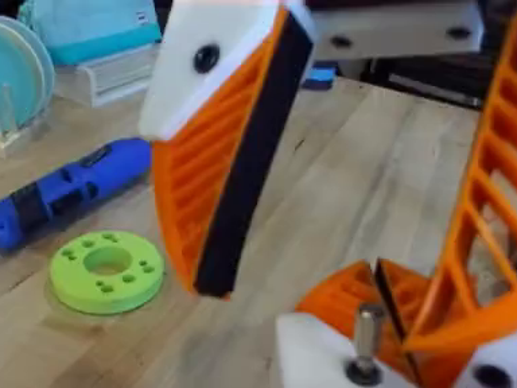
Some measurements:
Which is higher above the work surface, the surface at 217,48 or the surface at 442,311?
the surface at 217,48
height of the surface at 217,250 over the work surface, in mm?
194mm
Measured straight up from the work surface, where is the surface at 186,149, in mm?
219mm
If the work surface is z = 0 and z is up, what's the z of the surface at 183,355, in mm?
0mm
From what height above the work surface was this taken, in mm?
281mm
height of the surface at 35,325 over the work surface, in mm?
0mm
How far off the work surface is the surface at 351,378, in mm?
193mm
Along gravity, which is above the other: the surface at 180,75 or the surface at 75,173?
the surface at 180,75
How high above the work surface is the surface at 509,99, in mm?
252mm
